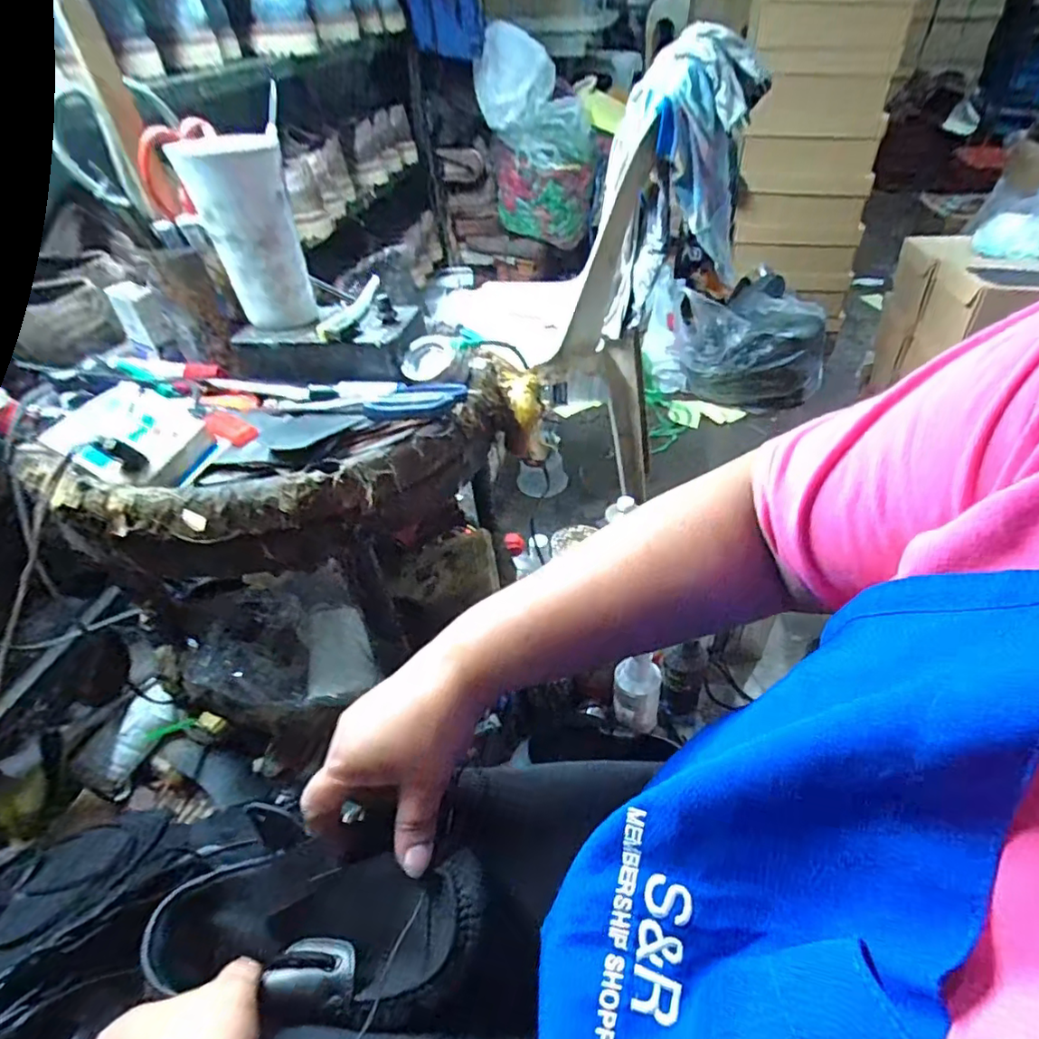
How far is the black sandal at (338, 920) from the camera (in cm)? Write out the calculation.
Endpoints: (146, 929), (479, 943)
True size ≈ 20.6 cm
Apparent size = sqrt((479 - 146)^2 + (943 - 929)^2) = 333 px
Focal length ≈ 580 px
Depth = focal length * true size / apparent size = 580 * 20.6 / 333 = 35.9 cm
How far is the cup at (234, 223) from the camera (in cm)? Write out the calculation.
Endpoints: (219, 134), (266, 331)
True size ≈ 17.8 cm
Apparent size = sqrt((266 - 219)^2 + (331 - 134)^2) = 203 px
Depth = focal length * true size / apparent size = 580 * 17.8 / 203 = 50.9 cm
